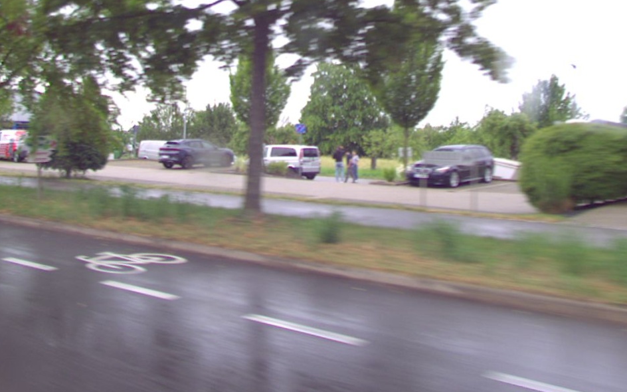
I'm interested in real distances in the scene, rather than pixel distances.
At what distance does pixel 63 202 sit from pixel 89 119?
2.19m

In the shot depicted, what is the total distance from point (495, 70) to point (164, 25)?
4.93m

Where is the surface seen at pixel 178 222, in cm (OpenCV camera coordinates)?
(-193, 36, 944)

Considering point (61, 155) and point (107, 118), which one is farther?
point (107, 118)

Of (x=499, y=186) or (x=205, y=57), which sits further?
(x=499, y=186)

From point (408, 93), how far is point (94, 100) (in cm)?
1446

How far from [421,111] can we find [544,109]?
31712 millimetres

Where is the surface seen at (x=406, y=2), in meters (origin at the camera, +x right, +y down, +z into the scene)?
(1.54, -3.09, 10.77)

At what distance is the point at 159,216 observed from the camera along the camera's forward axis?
944 cm

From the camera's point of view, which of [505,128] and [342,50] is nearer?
[342,50]

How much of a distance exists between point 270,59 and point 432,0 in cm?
306

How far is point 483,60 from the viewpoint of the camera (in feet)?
32.4

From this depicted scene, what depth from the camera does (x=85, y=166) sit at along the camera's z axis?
20.9 metres

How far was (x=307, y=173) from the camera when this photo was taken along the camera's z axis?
36275 mm

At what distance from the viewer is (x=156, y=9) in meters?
11.2

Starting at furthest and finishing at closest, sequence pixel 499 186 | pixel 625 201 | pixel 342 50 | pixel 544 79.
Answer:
pixel 544 79 → pixel 499 186 → pixel 625 201 → pixel 342 50

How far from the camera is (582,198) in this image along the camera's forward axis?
44.3ft

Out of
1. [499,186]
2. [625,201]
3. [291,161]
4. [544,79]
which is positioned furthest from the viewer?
[544,79]

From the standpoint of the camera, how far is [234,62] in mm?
12279

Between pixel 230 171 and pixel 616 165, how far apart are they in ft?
79.6

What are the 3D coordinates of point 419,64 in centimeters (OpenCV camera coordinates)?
(152, -184, 946)

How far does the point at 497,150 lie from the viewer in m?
37.1

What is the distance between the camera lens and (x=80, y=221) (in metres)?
9.86
